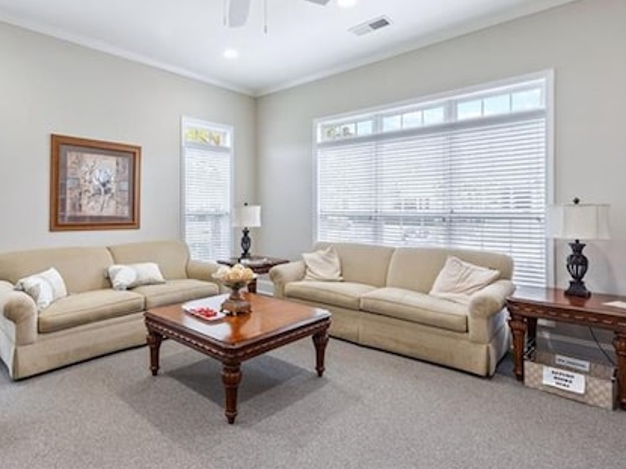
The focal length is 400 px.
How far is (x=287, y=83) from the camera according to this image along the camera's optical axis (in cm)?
578

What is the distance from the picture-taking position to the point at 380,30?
14.1ft

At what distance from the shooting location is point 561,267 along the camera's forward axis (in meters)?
3.99

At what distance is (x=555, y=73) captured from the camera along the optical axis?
392cm

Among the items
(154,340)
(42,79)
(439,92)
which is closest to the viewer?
(154,340)

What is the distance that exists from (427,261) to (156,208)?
3.24m

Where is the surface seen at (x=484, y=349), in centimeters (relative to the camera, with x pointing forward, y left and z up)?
(338, -127, -86)

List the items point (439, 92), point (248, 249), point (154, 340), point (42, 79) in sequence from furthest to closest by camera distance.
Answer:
point (248, 249) > point (439, 92) > point (42, 79) > point (154, 340)

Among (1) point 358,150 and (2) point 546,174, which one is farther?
(1) point 358,150

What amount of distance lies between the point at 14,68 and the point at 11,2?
600 mm

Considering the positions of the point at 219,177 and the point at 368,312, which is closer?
the point at 368,312

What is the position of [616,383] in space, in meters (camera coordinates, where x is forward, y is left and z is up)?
(3.11, -1.97, -0.98)

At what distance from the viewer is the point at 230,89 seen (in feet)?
18.9

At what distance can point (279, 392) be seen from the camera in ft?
9.60

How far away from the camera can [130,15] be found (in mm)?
3546

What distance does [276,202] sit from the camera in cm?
603

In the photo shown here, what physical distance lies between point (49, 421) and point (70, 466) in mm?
547

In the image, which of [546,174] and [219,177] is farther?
[219,177]

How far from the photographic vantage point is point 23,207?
11.8 feet

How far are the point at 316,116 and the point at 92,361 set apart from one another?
405 centimetres

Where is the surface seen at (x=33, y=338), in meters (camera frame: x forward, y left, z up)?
(2.85, 2.18, -0.81)

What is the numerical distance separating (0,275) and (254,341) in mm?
2584

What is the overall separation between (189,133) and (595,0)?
4.36m
